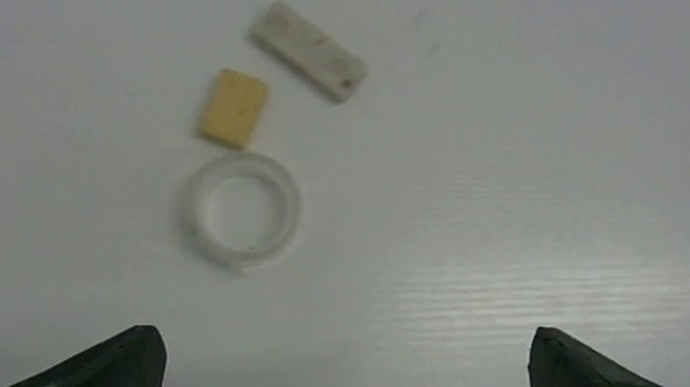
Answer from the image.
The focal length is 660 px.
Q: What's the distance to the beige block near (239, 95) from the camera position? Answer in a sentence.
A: From the look of it, the beige block near (239, 95) is 29.9 cm from the camera.
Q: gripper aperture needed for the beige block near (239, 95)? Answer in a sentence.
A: Measured across, the beige block near (239, 95) comes to 2.3 cm.
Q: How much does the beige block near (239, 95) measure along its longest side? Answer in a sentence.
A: End to end, the beige block near (239, 95) spans about 3.3 cm.
